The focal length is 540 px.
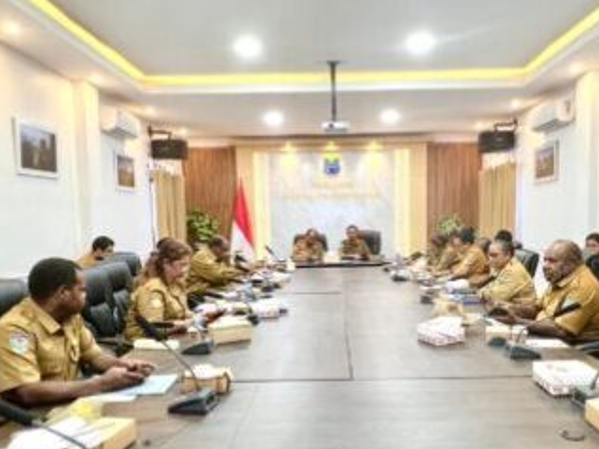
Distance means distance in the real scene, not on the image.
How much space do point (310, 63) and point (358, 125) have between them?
2.97 metres

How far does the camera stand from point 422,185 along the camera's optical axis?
33.7 feet

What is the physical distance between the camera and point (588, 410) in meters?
1.46

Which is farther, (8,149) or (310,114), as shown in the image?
(310,114)

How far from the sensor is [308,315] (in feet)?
11.5

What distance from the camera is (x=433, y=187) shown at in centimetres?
1034

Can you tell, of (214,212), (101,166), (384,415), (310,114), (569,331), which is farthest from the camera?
(214,212)

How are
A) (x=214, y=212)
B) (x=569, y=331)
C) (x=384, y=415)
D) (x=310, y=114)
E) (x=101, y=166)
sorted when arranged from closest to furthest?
(x=384, y=415) < (x=569, y=331) < (x=101, y=166) < (x=310, y=114) < (x=214, y=212)

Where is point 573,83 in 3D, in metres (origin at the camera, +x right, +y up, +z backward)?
(3.34, 1.67, -6.48)

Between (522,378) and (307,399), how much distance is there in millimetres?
829

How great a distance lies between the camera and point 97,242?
5.96 m

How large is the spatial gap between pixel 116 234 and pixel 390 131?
5117 mm

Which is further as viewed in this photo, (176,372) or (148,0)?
(148,0)

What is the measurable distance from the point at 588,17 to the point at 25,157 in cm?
532

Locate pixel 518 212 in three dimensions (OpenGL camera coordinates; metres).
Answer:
(3.56, 0.17, -8.50)

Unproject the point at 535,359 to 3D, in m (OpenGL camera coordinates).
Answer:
(1.01, -0.58, -2.18)

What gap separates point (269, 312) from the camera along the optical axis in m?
3.51

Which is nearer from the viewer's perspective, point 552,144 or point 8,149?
point 8,149

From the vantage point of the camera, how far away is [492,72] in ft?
22.1

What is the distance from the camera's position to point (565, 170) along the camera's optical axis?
6738 millimetres

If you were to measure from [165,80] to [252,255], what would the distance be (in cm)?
346

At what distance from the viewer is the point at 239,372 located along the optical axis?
2207 millimetres

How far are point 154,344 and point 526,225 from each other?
279 inches
